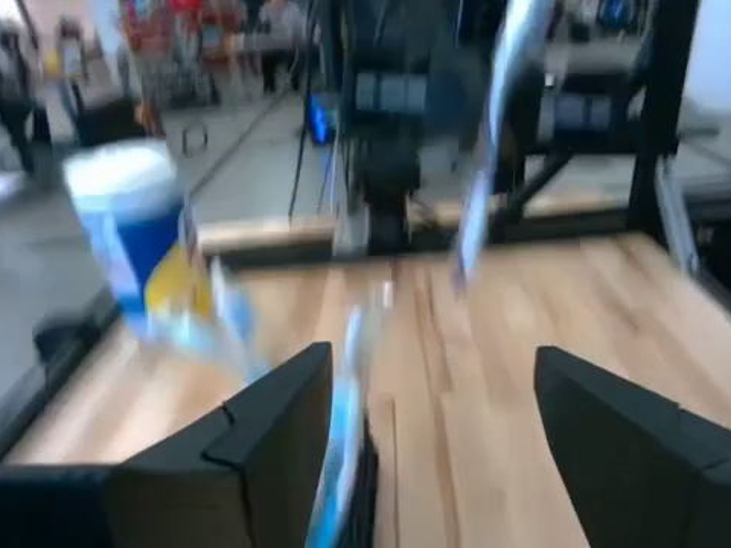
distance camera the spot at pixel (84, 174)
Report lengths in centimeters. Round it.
Maybe 50 cm.
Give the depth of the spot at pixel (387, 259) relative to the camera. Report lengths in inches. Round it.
The camera is 29 in from the spot at pixel (387, 259).
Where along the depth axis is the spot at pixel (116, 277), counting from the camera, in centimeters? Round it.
Around 55 cm.
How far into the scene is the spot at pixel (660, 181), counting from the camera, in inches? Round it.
Depth: 25 in.
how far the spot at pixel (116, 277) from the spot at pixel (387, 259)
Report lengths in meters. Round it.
Approximately 0.36 m.
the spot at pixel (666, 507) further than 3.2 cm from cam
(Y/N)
Y
